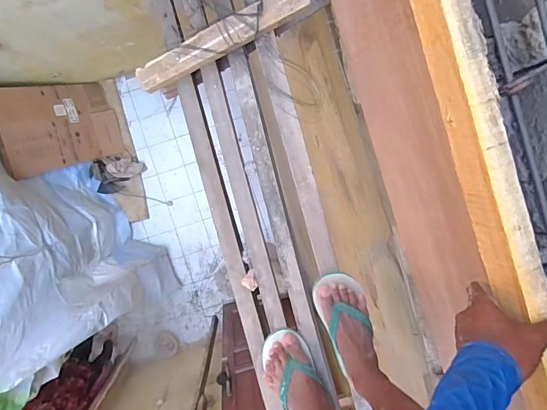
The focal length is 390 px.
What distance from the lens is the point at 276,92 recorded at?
83.3cm

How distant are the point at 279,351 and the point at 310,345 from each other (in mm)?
80

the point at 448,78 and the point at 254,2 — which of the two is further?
the point at 254,2

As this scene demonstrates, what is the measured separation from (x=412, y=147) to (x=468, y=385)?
14.20 inches

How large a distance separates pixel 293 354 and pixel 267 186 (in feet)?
1.235

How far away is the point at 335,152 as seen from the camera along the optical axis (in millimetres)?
1351

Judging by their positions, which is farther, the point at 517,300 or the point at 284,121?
the point at 284,121

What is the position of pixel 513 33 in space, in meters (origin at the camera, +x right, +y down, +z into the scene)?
(0.316, -0.228, 0.507)

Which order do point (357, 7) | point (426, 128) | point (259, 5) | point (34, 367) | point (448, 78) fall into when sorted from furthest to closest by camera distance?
point (34, 367) → point (259, 5) → point (357, 7) → point (426, 128) → point (448, 78)

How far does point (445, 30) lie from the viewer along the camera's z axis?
412 mm

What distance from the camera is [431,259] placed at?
2.243ft

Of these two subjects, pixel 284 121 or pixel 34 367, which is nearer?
pixel 284 121

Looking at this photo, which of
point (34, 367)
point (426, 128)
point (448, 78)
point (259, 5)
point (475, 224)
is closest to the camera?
point (448, 78)

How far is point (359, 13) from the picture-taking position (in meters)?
0.637

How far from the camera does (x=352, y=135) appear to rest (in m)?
1.162

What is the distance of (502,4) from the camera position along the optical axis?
526 millimetres

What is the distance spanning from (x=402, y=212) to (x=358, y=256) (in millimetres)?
899

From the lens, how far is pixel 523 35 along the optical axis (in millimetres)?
487

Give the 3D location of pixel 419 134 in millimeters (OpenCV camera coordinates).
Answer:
(221, -108, 592)

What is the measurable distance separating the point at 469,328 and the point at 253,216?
0.515 metres

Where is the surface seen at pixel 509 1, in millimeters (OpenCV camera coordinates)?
(318, -276, 516)

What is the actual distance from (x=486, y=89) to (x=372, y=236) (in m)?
0.905

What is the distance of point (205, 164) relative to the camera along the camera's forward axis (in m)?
0.865
